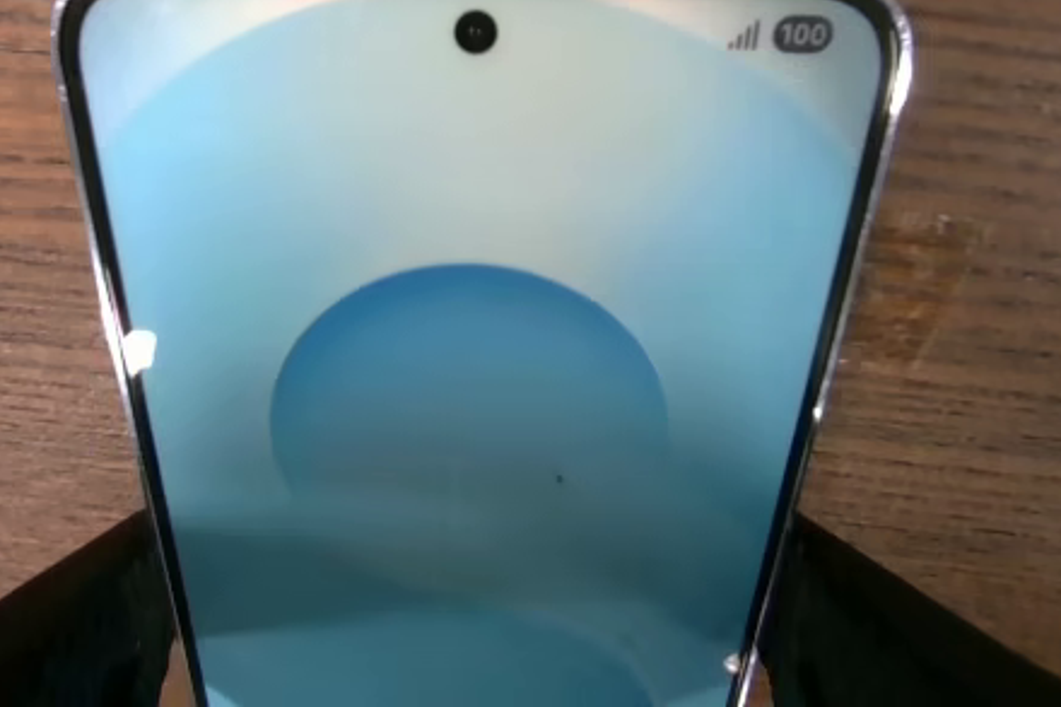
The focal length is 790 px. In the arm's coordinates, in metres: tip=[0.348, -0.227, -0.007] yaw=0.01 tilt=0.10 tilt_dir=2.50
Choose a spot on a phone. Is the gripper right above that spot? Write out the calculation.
Phone: pixel (478, 187)
Going straight down, the gripper lands at: (468, 551)
Gap right in the image ≈ 0.001 m
Gap up in the image ≈ 0.048 m
Image right, in the arm's axes = (cos(yaw), sin(yaw)) = (cos(0.01), sin(0.01)) = (1.000, 0.010)
Image up, in the arm's axes = (-sin(yaw), cos(yaw)) = (-0.010, 1.000)
Move = gap right × image right + gap up × image up = 0.001 × (1.000, 0.010) + 0.048 × (-0.010, 1.000) = (0.001, 0.048) m
Target = tip + move = (0.348, -0.227) + (0.001, 0.048) = (0.349, -0.179) m
Distance to move = √(0.001² + 0.048²) = 0.048 m
Lined up (within 0.02 m)? 0.048 ≥ 0.02, so no
